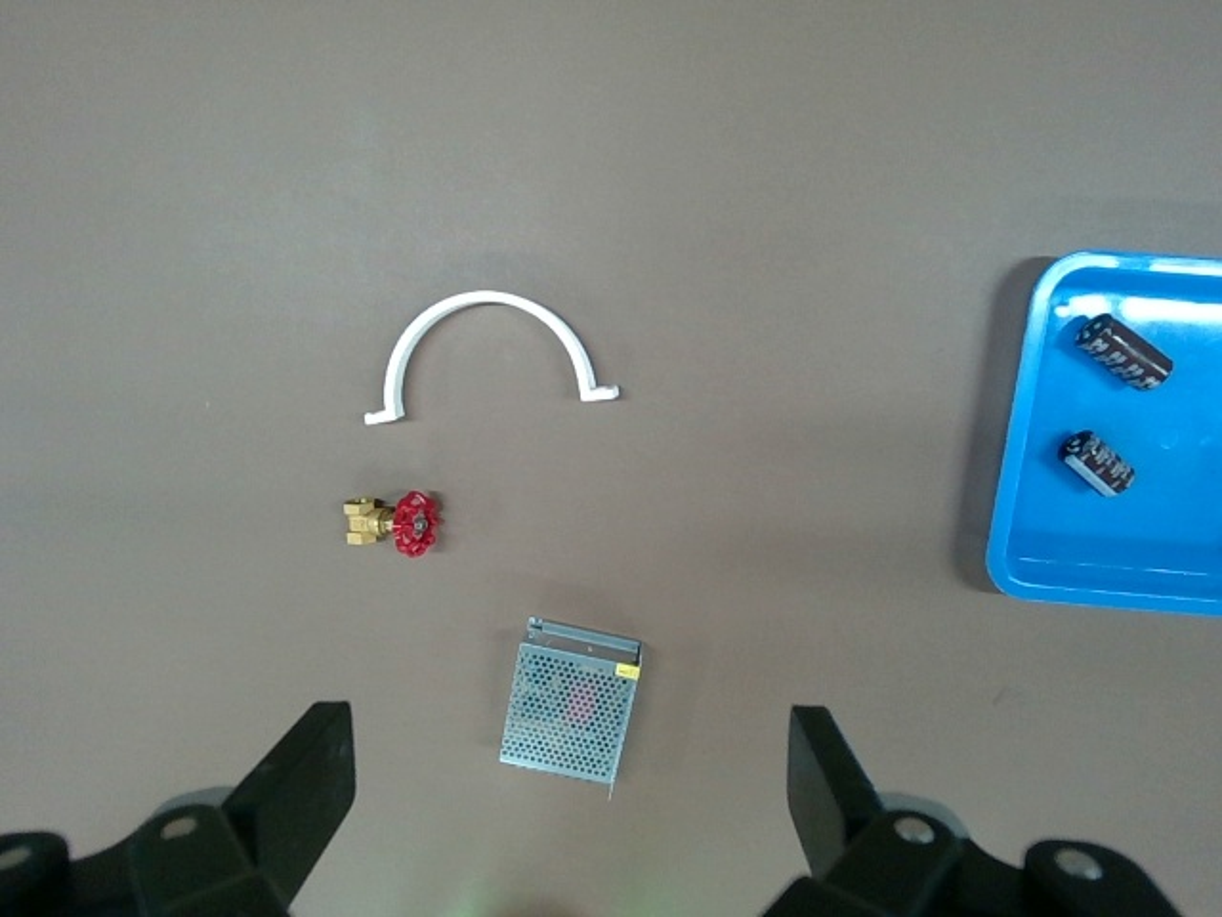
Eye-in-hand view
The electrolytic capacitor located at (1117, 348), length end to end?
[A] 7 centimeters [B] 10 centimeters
[A] 7 centimeters
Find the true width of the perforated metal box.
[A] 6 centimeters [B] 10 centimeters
[B] 10 centimeters
